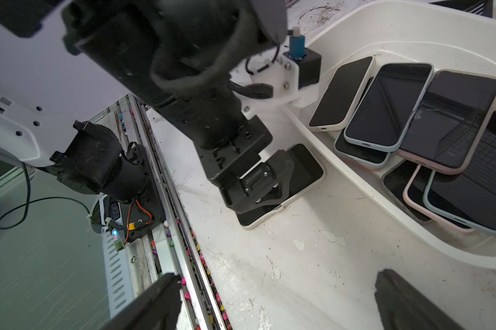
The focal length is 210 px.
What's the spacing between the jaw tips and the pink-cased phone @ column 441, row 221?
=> Around 9.1 inches
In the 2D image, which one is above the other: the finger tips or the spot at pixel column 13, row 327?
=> The finger tips
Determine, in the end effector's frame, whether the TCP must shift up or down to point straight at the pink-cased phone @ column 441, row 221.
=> Down
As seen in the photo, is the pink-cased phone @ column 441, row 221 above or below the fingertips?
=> Above
